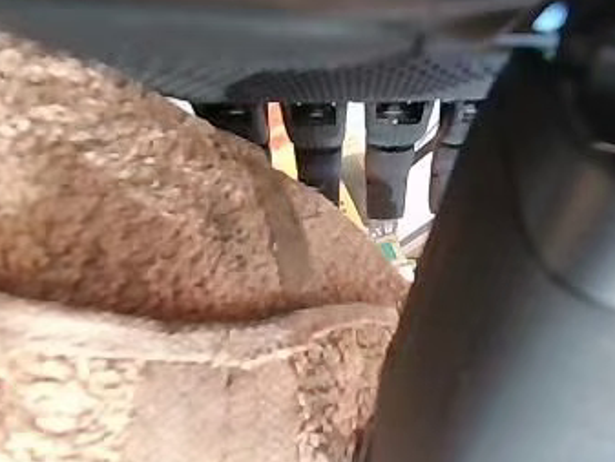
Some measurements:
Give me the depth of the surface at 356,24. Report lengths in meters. 0.060 m
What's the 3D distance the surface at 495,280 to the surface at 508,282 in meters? 0.002 m
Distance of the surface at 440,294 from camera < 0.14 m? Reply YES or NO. YES
